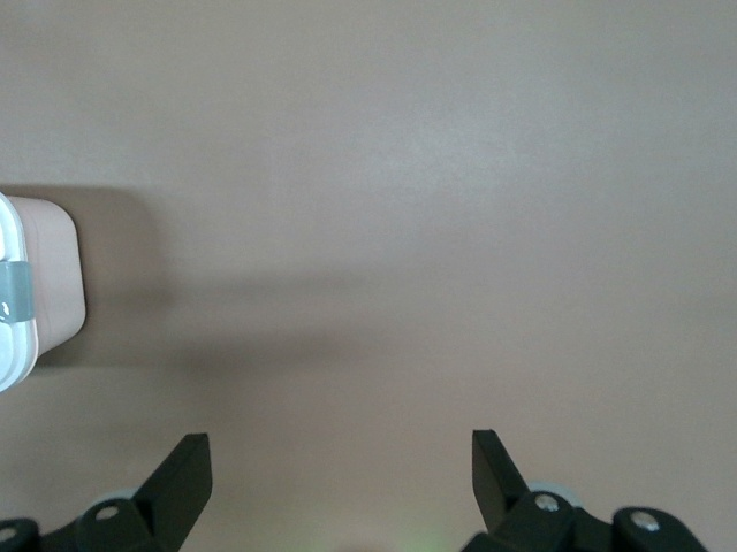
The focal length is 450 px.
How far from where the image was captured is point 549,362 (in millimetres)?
628

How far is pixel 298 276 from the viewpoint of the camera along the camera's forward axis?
24.11 inches

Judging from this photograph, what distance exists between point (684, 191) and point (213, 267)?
2.107 feet

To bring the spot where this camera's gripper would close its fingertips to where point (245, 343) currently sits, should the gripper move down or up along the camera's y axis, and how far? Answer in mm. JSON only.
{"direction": "down", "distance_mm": 33}

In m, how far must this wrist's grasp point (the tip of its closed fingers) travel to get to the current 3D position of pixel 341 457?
0.532

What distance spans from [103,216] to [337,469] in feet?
1.601

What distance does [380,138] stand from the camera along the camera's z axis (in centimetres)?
58.1

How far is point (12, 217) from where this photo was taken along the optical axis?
0.427m

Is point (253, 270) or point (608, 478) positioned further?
point (608, 478)

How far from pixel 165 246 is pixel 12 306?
0.681 feet

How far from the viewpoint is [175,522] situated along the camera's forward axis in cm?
12.3

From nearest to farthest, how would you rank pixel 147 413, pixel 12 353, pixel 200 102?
pixel 12 353, pixel 200 102, pixel 147 413

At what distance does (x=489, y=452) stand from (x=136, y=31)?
65.8cm

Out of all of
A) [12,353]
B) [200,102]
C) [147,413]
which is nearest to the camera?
[12,353]

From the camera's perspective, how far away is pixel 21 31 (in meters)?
0.565

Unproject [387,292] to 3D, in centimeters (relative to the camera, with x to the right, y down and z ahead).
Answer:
(2.2, 2.0, 61.5)

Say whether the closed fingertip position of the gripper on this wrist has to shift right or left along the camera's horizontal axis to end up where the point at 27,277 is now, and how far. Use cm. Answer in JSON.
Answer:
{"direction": "left", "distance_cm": 32.1}

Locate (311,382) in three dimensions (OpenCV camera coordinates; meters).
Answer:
(-0.086, 0.149, 0.636)

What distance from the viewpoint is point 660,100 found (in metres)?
0.569

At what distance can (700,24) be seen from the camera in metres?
0.553

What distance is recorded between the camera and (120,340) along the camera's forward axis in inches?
24.76

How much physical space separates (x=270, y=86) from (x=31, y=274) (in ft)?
1.134

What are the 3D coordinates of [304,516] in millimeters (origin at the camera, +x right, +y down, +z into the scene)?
(-101, 363, 671)

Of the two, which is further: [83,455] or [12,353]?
[83,455]

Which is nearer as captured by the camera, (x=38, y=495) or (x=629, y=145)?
(x=629, y=145)

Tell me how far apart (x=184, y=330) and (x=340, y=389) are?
23.5 cm

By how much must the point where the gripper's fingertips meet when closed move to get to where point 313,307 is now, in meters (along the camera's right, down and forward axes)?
(-0.069, -0.018, 0.455)
